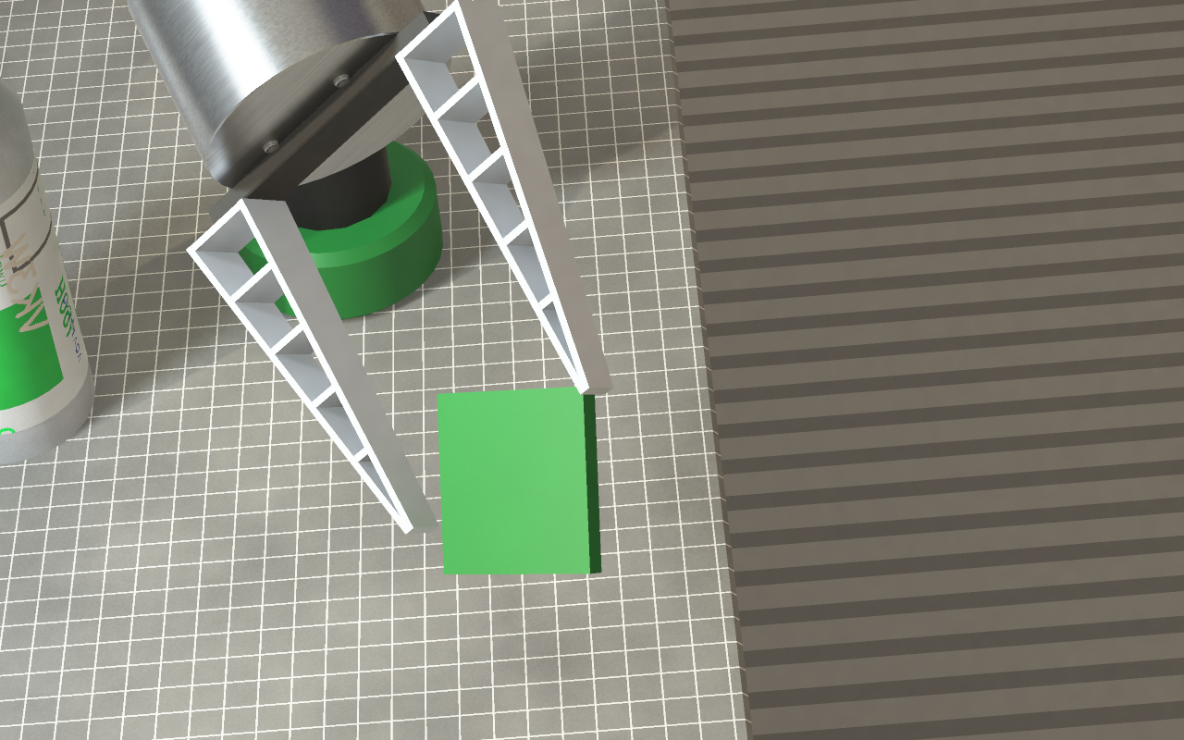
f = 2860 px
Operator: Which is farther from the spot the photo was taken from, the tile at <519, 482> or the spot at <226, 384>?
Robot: The spot at <226, 384>.
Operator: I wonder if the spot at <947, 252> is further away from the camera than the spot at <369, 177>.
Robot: Yep.
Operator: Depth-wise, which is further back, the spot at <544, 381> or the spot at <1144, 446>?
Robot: The spot at <1144, 446>.
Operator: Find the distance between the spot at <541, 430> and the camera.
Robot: 82.9 cm.
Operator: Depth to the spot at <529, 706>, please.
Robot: 97.5 cm.
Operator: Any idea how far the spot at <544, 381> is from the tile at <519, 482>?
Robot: 25.9 cm.
